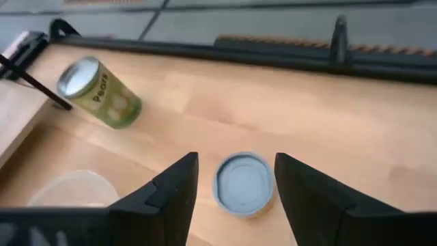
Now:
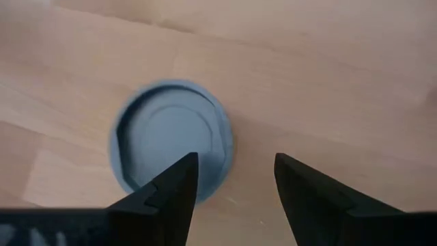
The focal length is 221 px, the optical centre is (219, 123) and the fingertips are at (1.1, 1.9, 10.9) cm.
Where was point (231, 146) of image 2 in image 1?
[273, 188]
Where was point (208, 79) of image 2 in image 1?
[264, 152]
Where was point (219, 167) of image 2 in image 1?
[266, 198]
